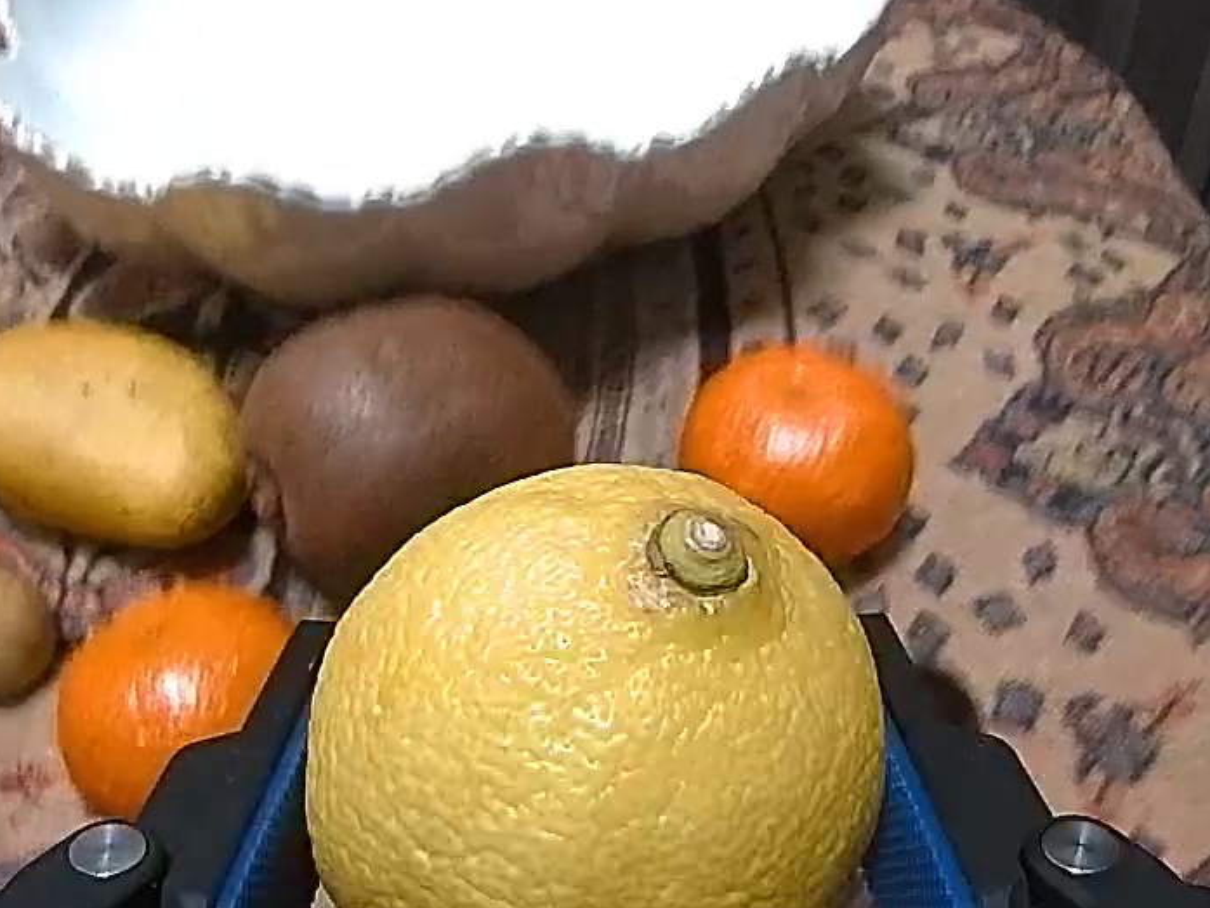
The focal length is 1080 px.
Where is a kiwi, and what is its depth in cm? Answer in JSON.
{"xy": [384, 412], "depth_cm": 18.5}
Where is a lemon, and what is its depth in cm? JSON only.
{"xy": [596, 719], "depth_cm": 7.0}
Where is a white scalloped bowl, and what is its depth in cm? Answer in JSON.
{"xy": [500, 59], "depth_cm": 37.8}
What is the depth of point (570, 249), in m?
0.24
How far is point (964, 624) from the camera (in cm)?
19.4
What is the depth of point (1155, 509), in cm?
21.1
